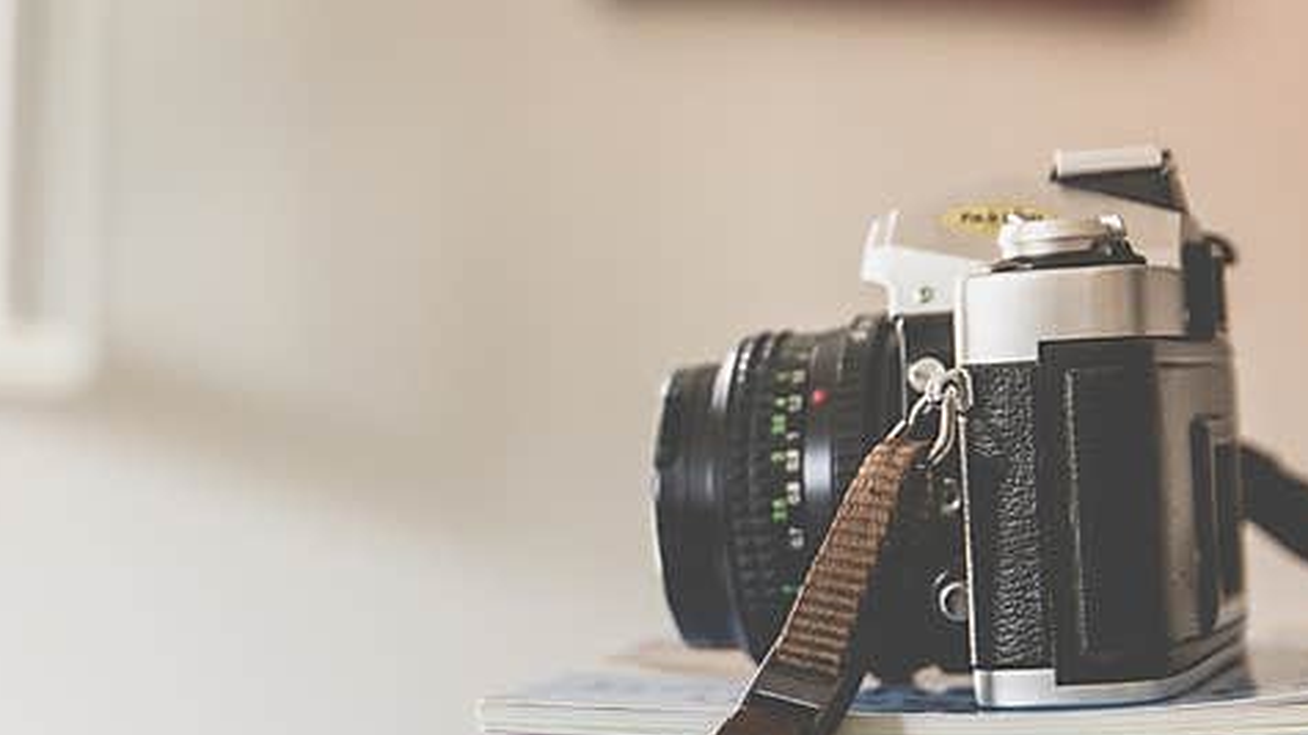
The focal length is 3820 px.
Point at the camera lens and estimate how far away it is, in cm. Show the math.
Position in the image: (764, 469)
Opposite edges: (684, 637), (863, 315)
Size in the image = √((863 - 684)² + (637 - 315)²) = 368 px
Real size ≈ 6.3 cm
Depth = focal length × real size / size in the image = 3820 × 6.3 / 368 = 65.4 cm
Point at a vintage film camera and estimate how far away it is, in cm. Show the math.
Position in the image: (1036, 455)
Opposite edges: (662, 554), (1229, 367)
Size in the image = √((1229 - 662)² + (554 - 367)²) = 597 px
Real size ≈ 9.9 cm
Depth = focal length × real size / size in the image = 3820 × 9.9 / 597 = 63.3 cm
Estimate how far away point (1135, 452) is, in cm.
62.6
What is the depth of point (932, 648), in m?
0.640
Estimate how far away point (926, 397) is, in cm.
63.2
